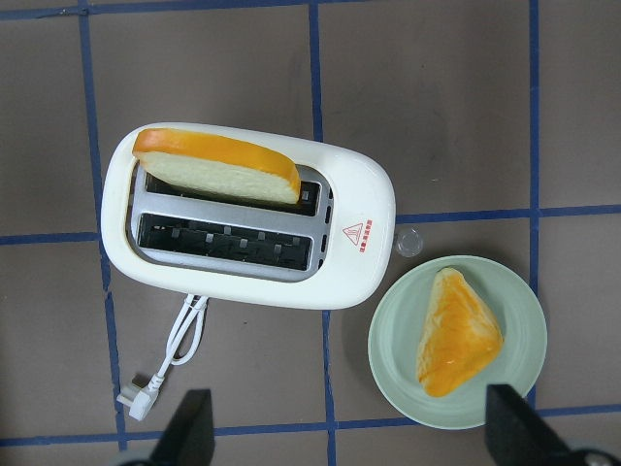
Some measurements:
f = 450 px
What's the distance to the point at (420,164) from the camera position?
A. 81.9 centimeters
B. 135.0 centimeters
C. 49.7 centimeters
C

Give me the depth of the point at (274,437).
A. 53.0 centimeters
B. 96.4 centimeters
A

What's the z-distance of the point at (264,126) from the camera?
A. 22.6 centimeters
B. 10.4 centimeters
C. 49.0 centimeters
C

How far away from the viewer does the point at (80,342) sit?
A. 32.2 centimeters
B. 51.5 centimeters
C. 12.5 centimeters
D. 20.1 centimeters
B

